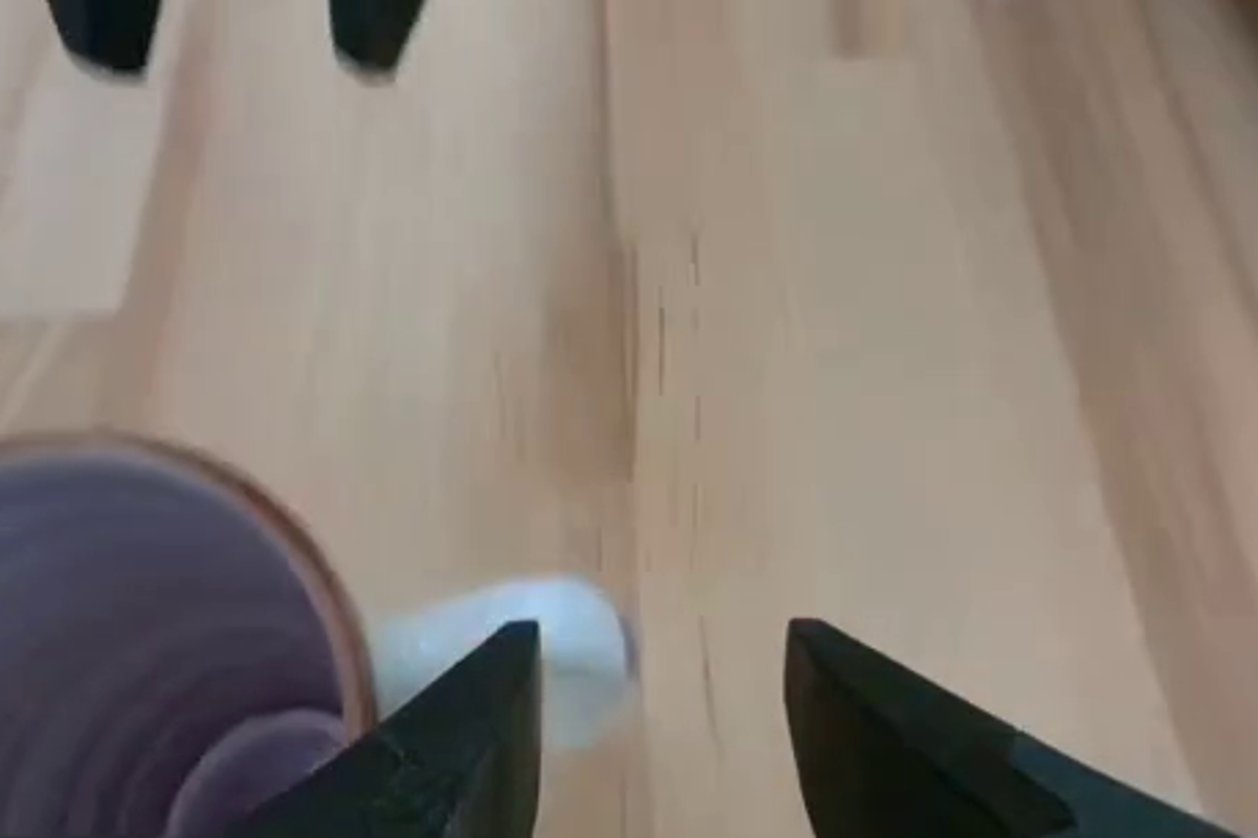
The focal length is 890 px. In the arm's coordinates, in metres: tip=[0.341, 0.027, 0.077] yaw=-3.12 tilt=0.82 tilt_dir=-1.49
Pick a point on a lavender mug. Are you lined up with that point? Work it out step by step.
Lavender mug: pixel (50, 655)
Going straight down, the gripper lands at: (662, 771)
Error right in the image ≈ -0.093 m
Error up in the image ≈ 0.006 m
Image right, in the arm's axes = (cos(yaw), sin(yaw)) = (cos(-3.12), sin(-3.12)) = (-1.000, -0.022)
Image up, in the arm's axes = (-sin(yaw), cos(yaw)) = (0.022, -1.000)
Move = error right × image right + error up × image up = -0.093 × (-1.000, -0.022) + 0.006 × (0.022, -1.000) = (0.093, -0.004) m
Goal = tip + move = (0.341, 0.027) + (0.093, -0.004) = (0.434, 0.023) m
Length of the move = √(0.093² + (-0.004)²) = 0.093 m
Lined up (within 0.02 m)? 0.093 ≥ 0.02, so no
